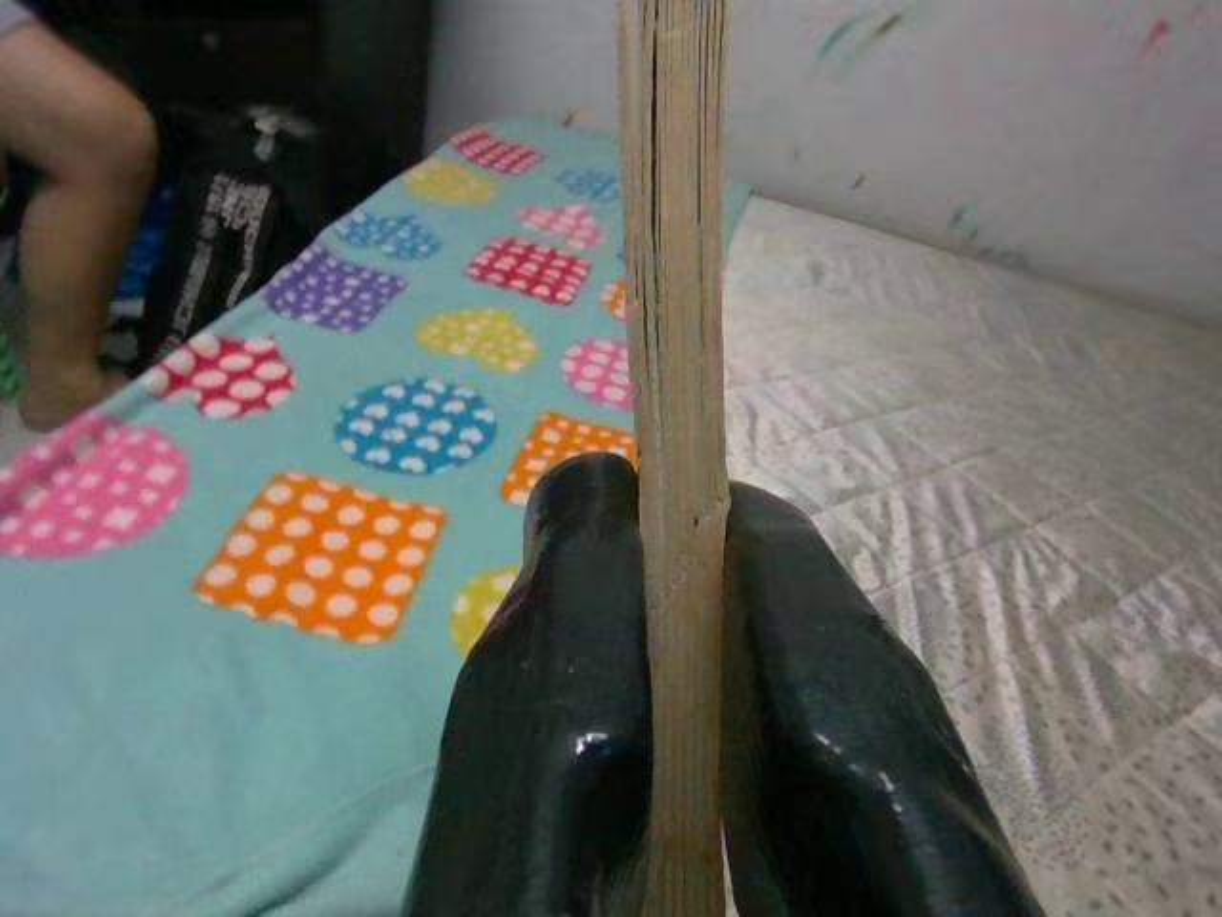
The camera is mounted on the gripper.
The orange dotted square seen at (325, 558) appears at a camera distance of 0.53 m.
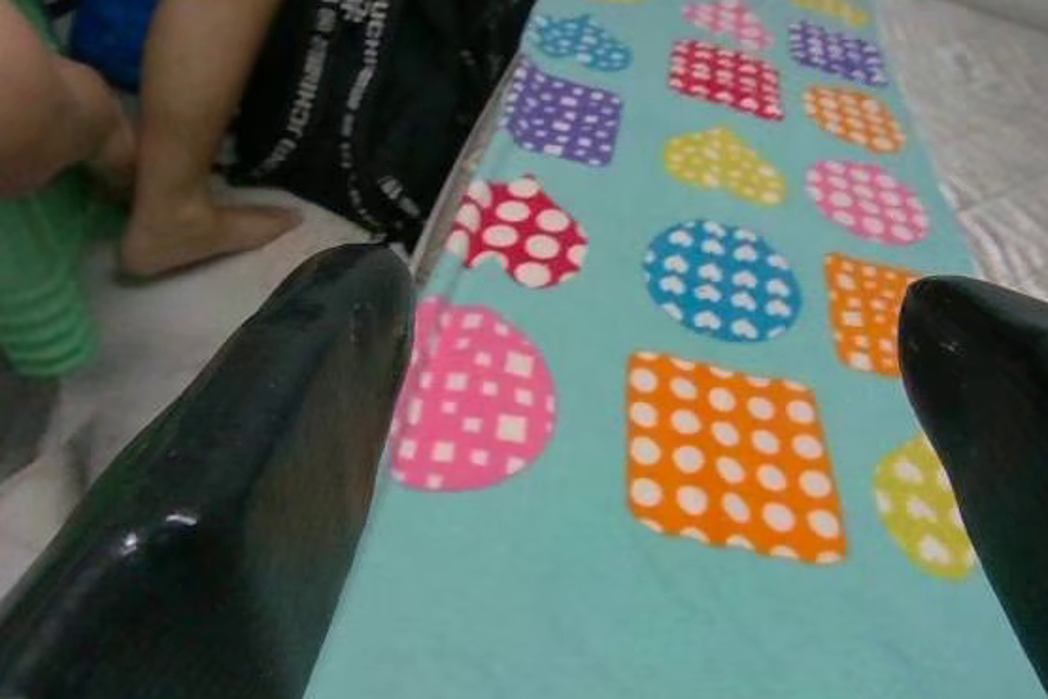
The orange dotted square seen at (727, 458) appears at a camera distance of 0.48 m.
